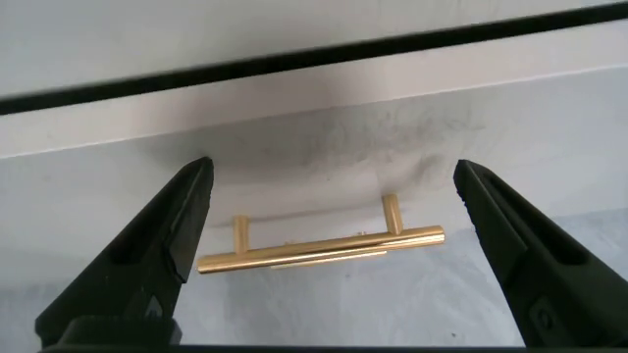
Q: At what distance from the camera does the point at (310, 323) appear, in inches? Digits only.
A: 23.9
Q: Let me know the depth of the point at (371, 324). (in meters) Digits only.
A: 0.596
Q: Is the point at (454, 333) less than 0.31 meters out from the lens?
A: No
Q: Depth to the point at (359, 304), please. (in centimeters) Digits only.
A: 60.2
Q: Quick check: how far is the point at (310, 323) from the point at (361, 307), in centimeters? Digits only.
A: 10.1
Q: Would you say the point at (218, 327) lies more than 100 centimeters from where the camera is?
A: No
